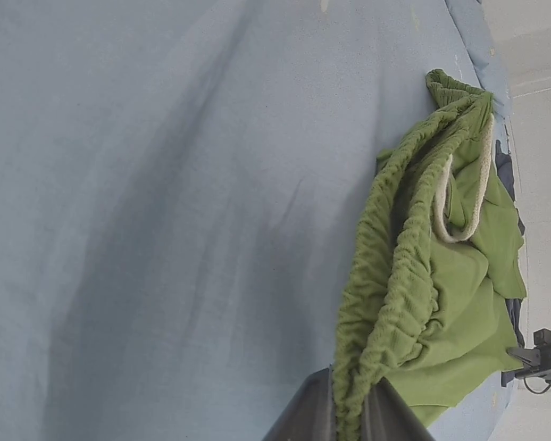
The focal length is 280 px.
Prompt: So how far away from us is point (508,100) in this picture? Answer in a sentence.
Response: Point (508,100) lies at roughly 25.7 inches from the camera.

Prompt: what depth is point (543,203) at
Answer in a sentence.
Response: Point (543,203) appears at a camera distance of 28.2 inches.

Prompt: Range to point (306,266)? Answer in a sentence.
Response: The distance from the camera to point (306,266) comes out to 4.3 inches.

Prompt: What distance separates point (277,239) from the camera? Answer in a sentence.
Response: Point (277,239) sits 4.0 inches from the camera.

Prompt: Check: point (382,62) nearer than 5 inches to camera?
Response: no

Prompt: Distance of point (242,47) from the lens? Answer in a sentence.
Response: The image puts point (242,47) at a depth of 3.8 inches.

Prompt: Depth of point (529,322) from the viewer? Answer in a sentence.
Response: The camera is separated from point (529,322) by 24.9 inches.

